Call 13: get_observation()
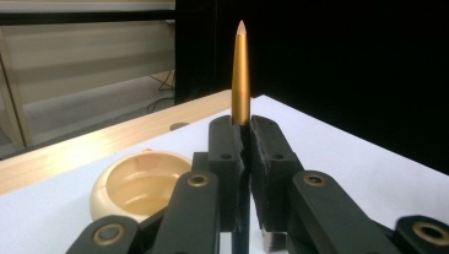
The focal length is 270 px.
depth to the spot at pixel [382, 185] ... 42.3 centimetres.
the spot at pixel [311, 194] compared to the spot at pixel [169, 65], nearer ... The spot at pixel [311, 194].
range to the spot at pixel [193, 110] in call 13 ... 58.8 centimetres.
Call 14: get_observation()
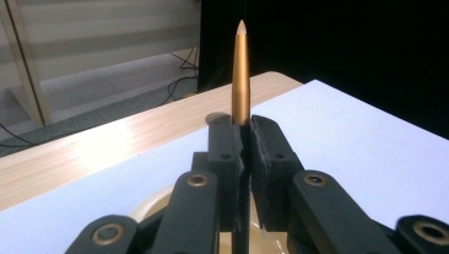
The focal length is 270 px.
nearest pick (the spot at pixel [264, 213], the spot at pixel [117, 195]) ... The spot at pixel [264, 213].
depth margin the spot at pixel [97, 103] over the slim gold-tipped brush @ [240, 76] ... 146.3 centimetres.
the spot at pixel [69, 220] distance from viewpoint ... 22.4 centimetres.
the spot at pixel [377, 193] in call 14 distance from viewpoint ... 30.7 centimetres.
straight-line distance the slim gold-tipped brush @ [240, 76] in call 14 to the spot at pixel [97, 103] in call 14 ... 165.3 centimetres.
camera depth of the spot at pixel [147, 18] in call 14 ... 142.0 centimetres.
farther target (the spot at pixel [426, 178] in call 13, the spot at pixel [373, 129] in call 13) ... The spot at pixel [373, 129] in call 13.
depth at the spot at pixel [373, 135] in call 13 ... 105.1 centimetres.
